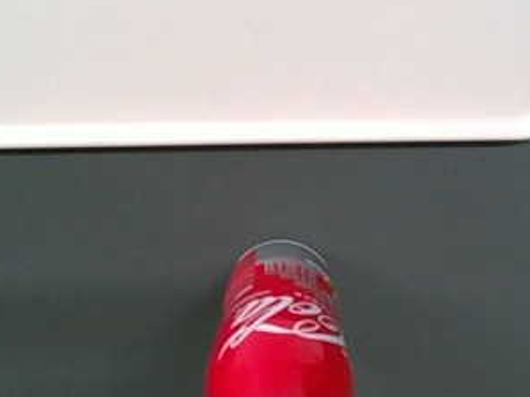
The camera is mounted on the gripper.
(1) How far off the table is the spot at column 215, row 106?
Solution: Roughly 0.0 cm
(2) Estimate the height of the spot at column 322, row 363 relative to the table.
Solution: Roughly 11.7 cm
